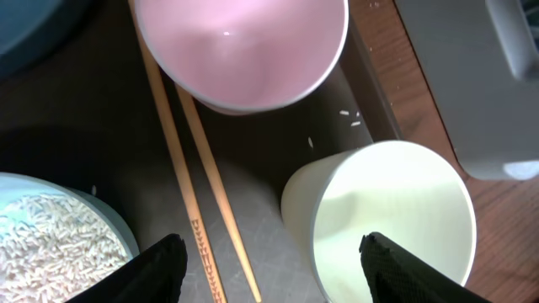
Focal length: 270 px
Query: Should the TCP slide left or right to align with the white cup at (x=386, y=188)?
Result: The answer is right.
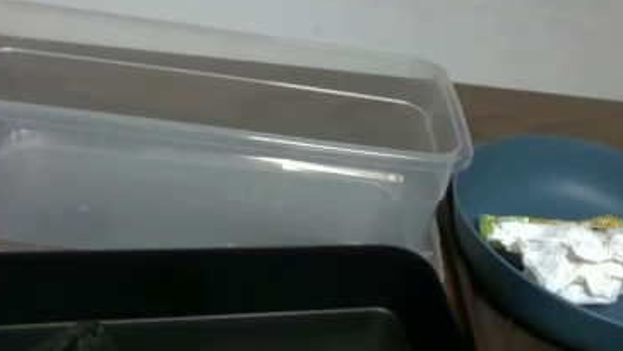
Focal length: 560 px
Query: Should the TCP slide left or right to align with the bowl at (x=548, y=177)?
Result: The answer is right.
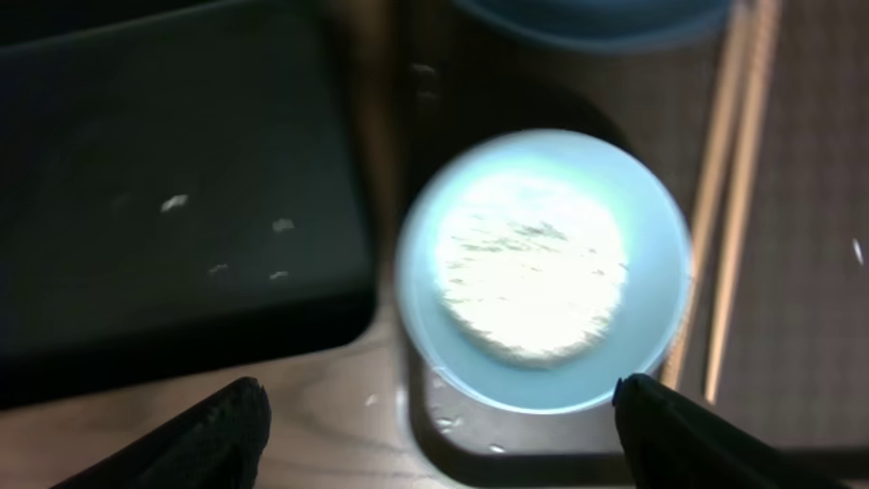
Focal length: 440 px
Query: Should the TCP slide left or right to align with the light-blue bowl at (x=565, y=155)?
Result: The answer is right.
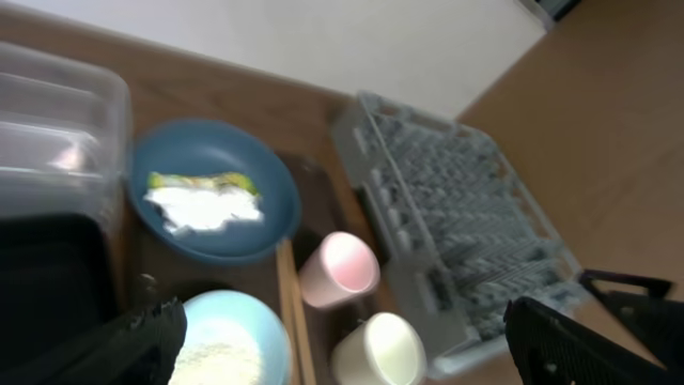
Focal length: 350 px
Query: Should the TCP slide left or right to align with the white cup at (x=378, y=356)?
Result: The answer is right.
